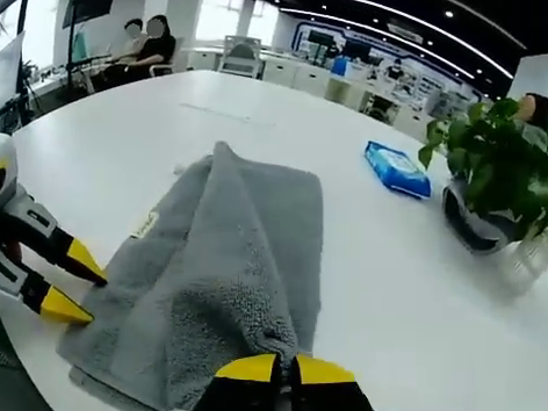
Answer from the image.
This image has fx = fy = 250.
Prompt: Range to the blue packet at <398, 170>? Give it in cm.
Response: 43.1

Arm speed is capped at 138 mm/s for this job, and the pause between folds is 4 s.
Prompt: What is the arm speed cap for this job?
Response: 138 mm/s

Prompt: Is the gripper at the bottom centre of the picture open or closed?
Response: Closed, or very nearly

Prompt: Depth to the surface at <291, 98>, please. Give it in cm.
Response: 87.3

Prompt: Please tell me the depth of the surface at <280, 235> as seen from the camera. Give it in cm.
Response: 25.3

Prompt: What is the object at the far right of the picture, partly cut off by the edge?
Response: It is a leafy green plant in a pot.

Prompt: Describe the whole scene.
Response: Yellow-tipped robot grippers are handling a grey cloth on a white table, with a blue packet and a potted plant further to the right. Behind the table is a bright open office with desks, chairs and ceiling lights, and two people are sitting at the upper left.

